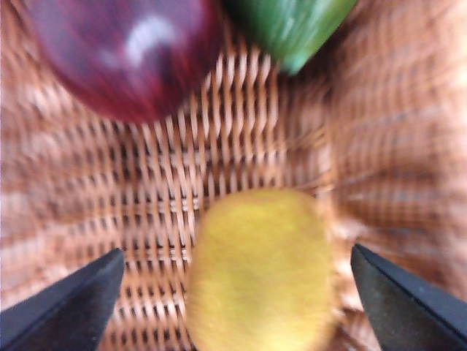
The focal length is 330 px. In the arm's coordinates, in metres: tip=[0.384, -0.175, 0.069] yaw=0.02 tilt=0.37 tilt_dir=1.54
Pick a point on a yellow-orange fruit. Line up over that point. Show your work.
Yellow-orange fruit: at (263, 271)
Where the gripper would land: (241, 255)
Offset right in the image ~ 0.007 m
Offset up in the image ~ -0.001 m
Image right, in the arm's axes = (cos(yaw), sin(yaw)) = (cos(0.02), sin(0.02)) = (1.000, 0.020)
Image up, in the arm's axes = (-sin(yaw), cos(yaw)) = (-0.020, 1.000)
Move = offset right * image right + offset up * image up = 0.007 * (1.000, 0.020) + (-0.001) * (-0.020, 1.000) = (0.007, -0.001) m
Target = tip + move = (0.384, -0.175) + (0.007, -0.001) = (0.391, -0.176) m
Length of the move = sqrt(0.007**2 + (-0.001)**2) = 0.007 m
Lined up to begin with (within 0.02 m)? 0.007 < 0.02, so yes
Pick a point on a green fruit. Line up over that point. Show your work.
Green fruit: at (292, 25)
Where the gripper would land: (241, 255)
Offset right in the image ~ 0.017 m
Offset up in the image ~ 0.078 m
Image right, in the arm's axes = (cos(yaw), sin(yaw)) = (cos(0.02), sin(0.02)) = (1.000, 0.020)
Image up, in the arm's axes = (-sin(yaw), cos(yaw)) = (-0.020, 1.000)
Move = offset right * image right + offset up * image up = 0.017 * (1.000, 0.020) + 0.078 * (-0.020, 1.000) = (0.015, 0.078) m
Target = tip + move = (0.384, -0.175) + (0.015, 0.078) = (0.399, -0.097) m
Length of the move = sqrt(0.015**2 + 0.078**2) = 0.079 m
Lined up to begin with (within 0.02 m)? 0.079 >= 0.02, so no
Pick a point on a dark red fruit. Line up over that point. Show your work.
Dark red fruit: at (125, 55)
Where the gripper would land: (241, 255)
Offset right in the image ~ -0.034 m
Offset up in the image ~ 0.065 m
Image right, in the arm's axes = (cos(yaw), sin(yaw)) = (cos(0.02), sin(0.02)) = (1.000, 0.020)
Image up, in the arm's axes = (-sin(yaw), cos(yaw)) = (-0.020, 1.000)
Move = offset right * image right + offset up * image up = -0.034 * (1.000, 0.020) + 0.065 * (-0.020, 1.000) = (-0.035, 0.064) m
Target = tip + move = (0.384, -0.175) + (-0.035, 0.064) = (0.349, -0.111) m
Length of the move = sqrt((-0.035)**2 + 0.064**2) = 0.073 m
Lined up to begin with (within 0.02 m)? 0.073 >= 0.02, so no
